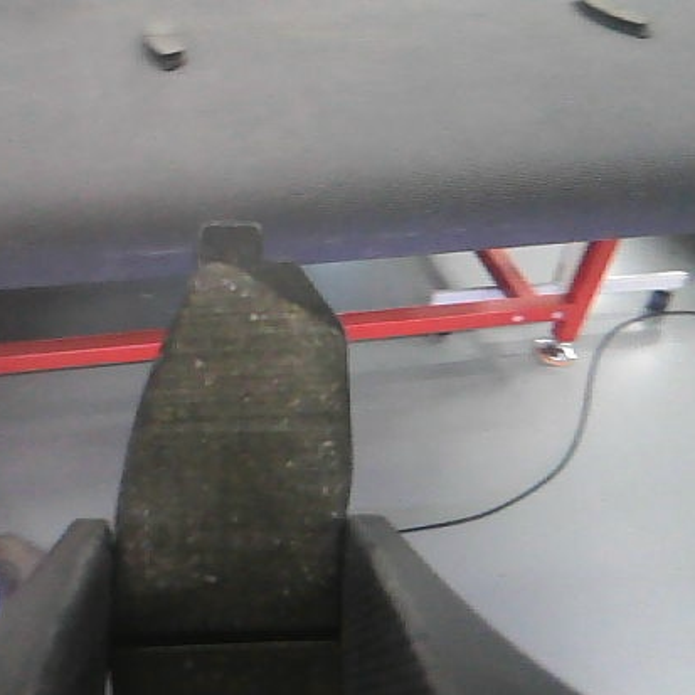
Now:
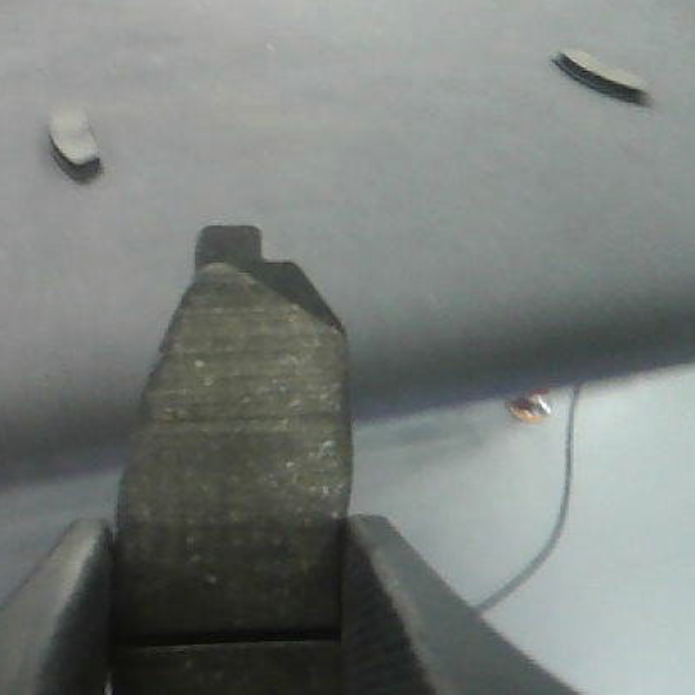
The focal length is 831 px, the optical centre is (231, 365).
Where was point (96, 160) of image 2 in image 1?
[181, 55]
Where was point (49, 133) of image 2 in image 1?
[144, 35]
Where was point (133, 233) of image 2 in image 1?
[207, 104]
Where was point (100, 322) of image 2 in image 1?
[179, 158]
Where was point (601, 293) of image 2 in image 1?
[573, 163]
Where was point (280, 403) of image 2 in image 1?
moved
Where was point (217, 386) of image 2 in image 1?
moved
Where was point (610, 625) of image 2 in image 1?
[609, 535]
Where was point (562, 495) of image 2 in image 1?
[578, 427]
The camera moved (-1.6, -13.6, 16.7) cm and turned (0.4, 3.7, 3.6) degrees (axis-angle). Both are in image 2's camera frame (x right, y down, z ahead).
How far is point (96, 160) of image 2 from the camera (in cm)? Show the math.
Match in image 1: (181, 55)
Lens distortion: small
Corrected for the turn = (181, 55) rotated by (-0.4, -3.7, -3.6) degrees = (108, 65)
Disparity in y = 65 − 160 = -95 px
Pixels from centre = 65 − 365 = -300 px
Depth = (focal length × move down − pixels from centre × move ahead) ÷ disparity = (831 × (-13.6) − (-300) × 16.7) ÷ (-95) = (-11301.6 − (-5010)) ÷ (-95) = -6291.6 ÷ (-95) = 66.2 cm
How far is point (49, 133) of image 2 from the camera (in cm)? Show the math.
Match in image 1: (144, 35)
Lens distortion: small
Corrected for the turn = (144, 35) rotated by (-0.4, -3.7, -3.6) degrees = (69, 46)
Disparity in y = 46 − 133 = -87 px
Pixels from centre = 46 − 365 = -319 px
Depth = (focal length × move down − pixels from centre × move ahead) ÷ disparity = (831 × (-13.6) − (-319) × 16.7) ÷ (-87) = (-11301.6 − (-5327.3)) ÷ (-87) = -5974.3 ÷ (-87) = 68.7 cm
